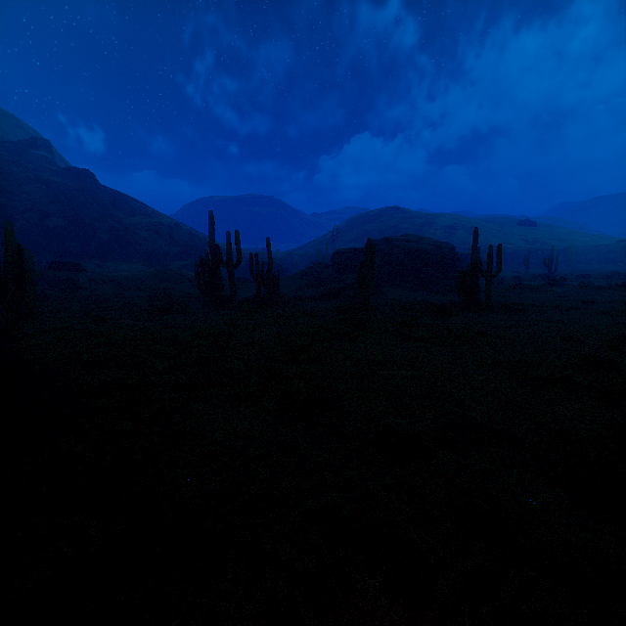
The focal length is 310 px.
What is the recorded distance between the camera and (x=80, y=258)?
121 feet

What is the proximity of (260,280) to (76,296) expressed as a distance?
45.9 ft

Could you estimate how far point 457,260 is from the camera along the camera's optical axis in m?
27.8

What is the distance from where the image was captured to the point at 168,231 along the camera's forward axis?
1897 inches

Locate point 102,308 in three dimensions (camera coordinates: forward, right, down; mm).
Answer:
(18703, -12595, -263)

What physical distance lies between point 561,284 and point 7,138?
90334 mm

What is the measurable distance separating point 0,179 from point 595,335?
5916 centimetres

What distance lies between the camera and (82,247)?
3856 cm

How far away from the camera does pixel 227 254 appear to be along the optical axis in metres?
18.8

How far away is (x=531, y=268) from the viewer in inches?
2355

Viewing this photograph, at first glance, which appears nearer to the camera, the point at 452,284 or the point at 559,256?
the point at 452,284

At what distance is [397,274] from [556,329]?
1666cm

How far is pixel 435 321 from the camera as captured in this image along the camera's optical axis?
12.7 metres

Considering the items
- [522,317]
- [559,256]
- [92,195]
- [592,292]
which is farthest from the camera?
[559,256]

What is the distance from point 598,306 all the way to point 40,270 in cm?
3590

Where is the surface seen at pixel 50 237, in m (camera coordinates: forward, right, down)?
(37.03, -31.07, -8.97)

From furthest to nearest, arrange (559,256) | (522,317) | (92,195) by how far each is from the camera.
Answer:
(559,256), (92,195), (522,317)

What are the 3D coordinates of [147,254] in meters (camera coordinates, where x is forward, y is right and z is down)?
(43.12, -22.84, -8.02)

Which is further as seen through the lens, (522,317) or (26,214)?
(26,214)

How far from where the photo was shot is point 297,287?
28.1 metres

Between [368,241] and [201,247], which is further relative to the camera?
[201,247]

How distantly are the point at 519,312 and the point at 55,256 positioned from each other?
44.0 meters

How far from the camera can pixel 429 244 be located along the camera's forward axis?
29.5 meters
